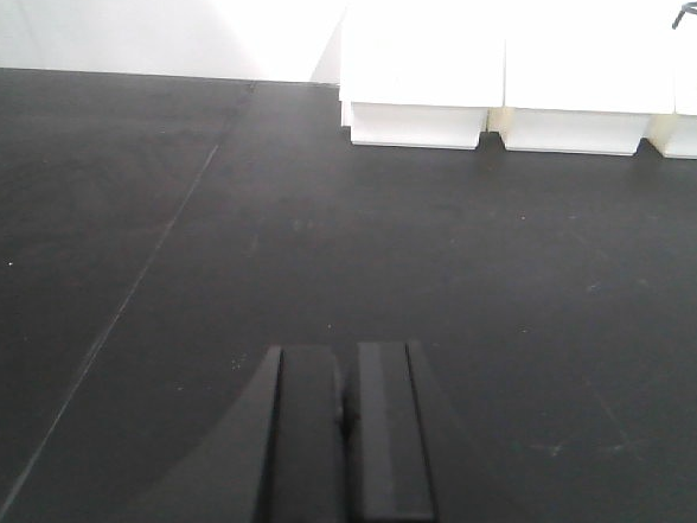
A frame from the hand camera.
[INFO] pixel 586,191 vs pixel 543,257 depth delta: 9.2 centimeters
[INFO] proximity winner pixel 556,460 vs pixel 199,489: pixel 199,489
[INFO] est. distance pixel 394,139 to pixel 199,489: 54.7 centimeters
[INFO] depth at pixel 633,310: 38.7 centimeters
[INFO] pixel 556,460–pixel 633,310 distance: 14.6 centimeters
